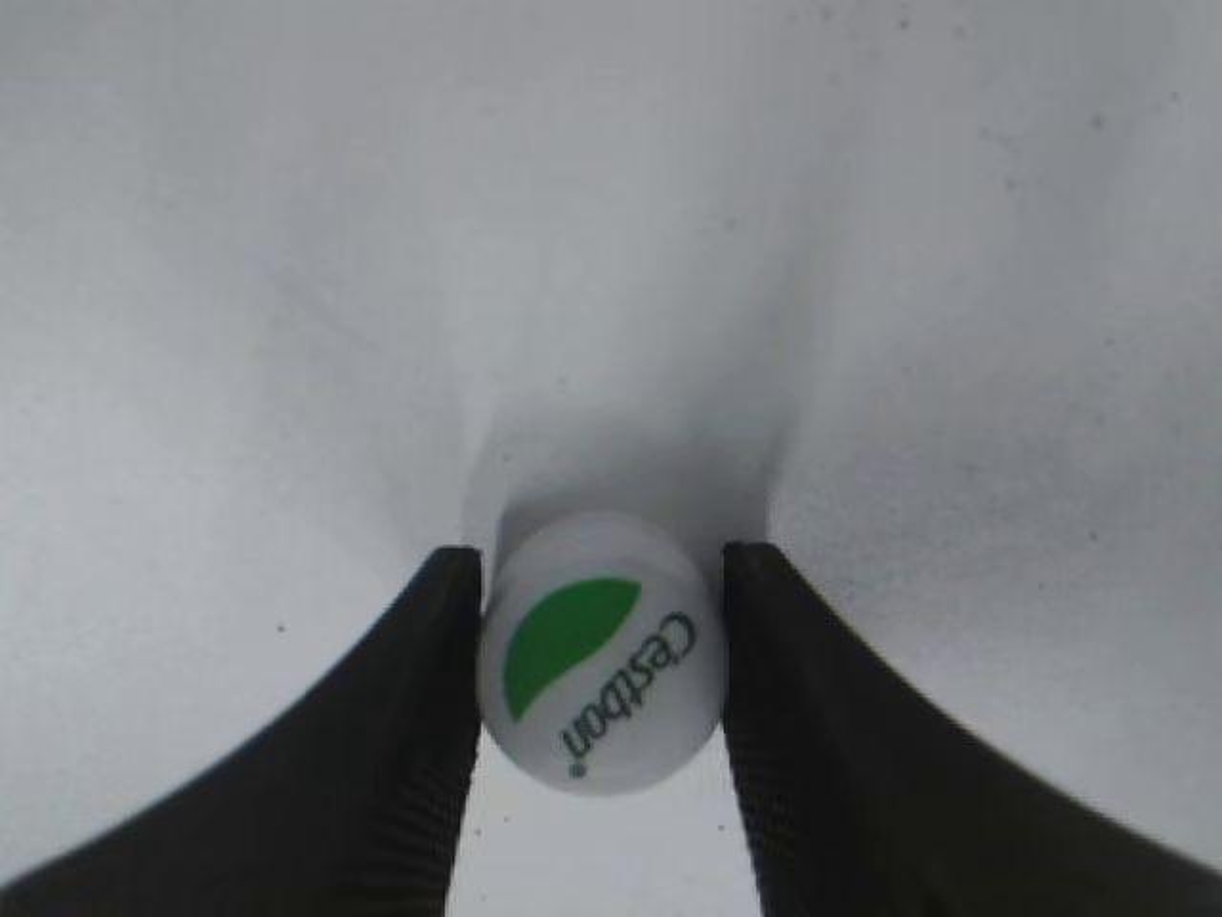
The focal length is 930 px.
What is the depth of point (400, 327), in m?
0.11
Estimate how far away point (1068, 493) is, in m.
0.11
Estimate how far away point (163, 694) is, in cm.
13.2
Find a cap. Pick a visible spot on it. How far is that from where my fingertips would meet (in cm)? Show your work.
Where the fingertips would meet: pixel (606, 620), depth ≈ 12.1 cm
Cap: pixel (598, 652), depth ≈ 10.6 cm
Ahead = object depth − fingertip depth = 10.6 − 12.1 = -1.5 cm
Right of the fingertips ≈ -0.1 cm
Down from the fingertips ≈ 0.0 cm
Total distance = √(ahead² + right² + down²) = √((-1.5)² + (-0.1)² + 0.0²) = 1.5 cm
